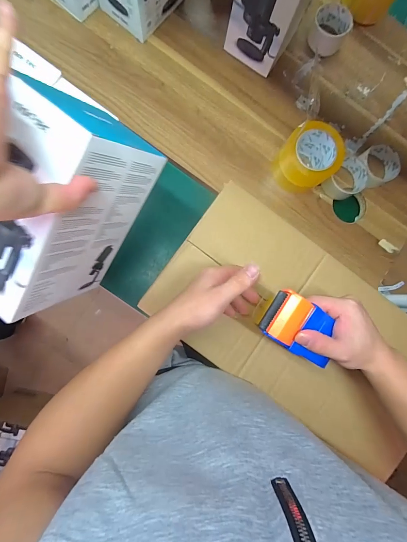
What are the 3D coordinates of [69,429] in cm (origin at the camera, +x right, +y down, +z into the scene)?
(-13.8, 16.2, 28.9)

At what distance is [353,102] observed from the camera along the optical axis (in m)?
0.643

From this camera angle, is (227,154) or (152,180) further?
(227,154)

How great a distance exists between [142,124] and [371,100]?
1.730ft

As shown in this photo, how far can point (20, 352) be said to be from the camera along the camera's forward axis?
1.190 m

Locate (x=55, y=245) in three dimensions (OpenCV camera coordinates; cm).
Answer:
(-15.4, -2.6, 29.0)

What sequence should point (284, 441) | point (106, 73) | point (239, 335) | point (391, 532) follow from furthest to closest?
1. point (106, 73)
2. point (239, 335)
3. point (284, 441)
4. point (391, 532)

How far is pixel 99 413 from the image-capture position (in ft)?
0.997

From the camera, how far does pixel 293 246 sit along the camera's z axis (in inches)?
18.04

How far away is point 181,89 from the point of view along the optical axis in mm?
600

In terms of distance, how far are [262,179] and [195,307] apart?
393mm

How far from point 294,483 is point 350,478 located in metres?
0.052

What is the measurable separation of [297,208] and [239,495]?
0.540m

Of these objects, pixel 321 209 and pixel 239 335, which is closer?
pixel 239 335

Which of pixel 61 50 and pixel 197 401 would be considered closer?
pixel 197 401

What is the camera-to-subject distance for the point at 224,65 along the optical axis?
62.5 centimetres

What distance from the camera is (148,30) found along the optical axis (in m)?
0.586

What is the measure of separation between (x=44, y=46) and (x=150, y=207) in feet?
1.258

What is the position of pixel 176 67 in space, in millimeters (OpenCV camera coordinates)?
(-57, -439, 599)

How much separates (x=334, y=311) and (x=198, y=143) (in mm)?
448

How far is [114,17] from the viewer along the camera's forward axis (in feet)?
1.936

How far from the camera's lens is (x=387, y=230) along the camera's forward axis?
2.068 ft

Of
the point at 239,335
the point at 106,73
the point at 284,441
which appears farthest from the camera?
the point at 106,73
